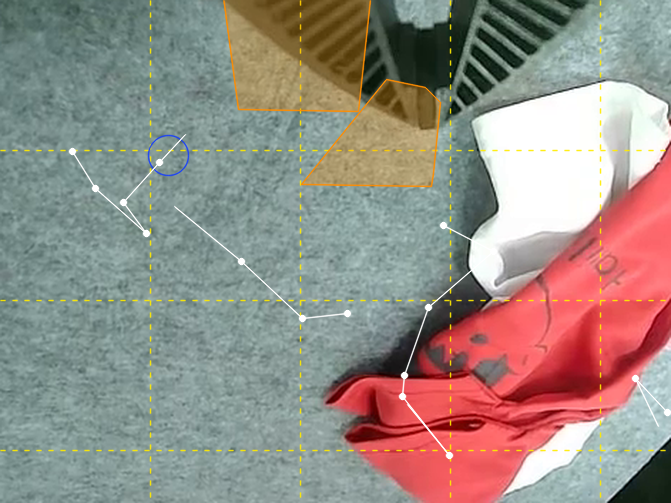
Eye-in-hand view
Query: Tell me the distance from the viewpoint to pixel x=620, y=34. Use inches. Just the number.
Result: 11.6
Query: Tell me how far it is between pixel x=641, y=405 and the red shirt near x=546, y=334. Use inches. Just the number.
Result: 6.6
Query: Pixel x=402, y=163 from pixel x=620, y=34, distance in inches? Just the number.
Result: 4.8
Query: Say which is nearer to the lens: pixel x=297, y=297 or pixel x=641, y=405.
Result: pixel x=297, y=297
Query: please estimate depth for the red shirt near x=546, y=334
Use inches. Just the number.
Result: 13.8
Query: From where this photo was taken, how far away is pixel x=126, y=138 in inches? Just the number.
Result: 11.8
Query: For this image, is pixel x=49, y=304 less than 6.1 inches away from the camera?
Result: no
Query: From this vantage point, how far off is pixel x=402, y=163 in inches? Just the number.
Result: 12.7
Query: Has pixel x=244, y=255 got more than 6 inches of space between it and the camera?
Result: yes
